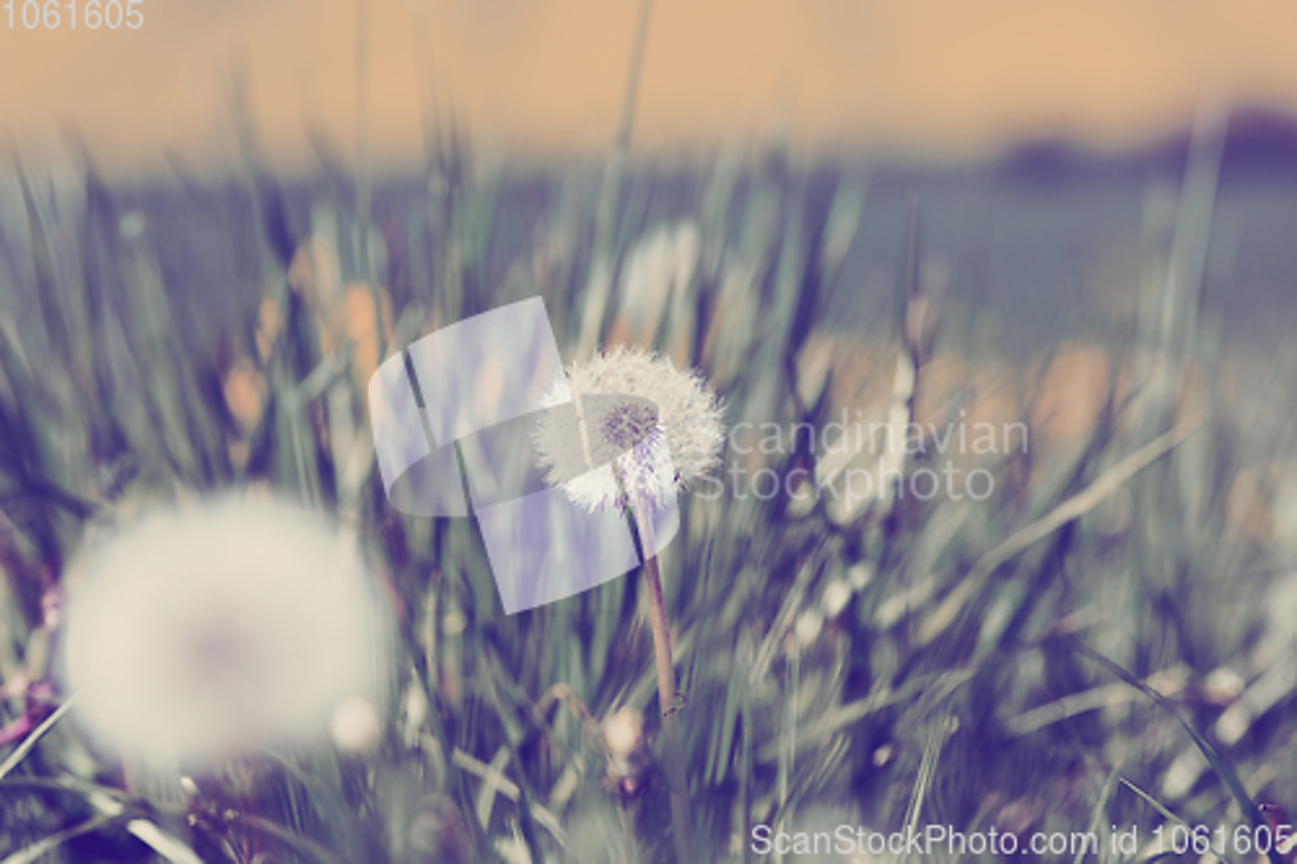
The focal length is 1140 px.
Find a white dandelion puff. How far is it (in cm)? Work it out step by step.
Pixel: (219, 631)
Endpoints: (68, 662), (380, 603)
Size in the image = sqrt((380 - 68)^2 + (662 - 603)^2) = 318 px
Actual size ≈ 4.5 cm
Distance = focal length * actual size / size in the image = 1140 * 4.5 / 318 = 16.1 cm
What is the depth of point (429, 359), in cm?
17.2
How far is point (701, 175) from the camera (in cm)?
19.9
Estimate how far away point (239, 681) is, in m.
0.16
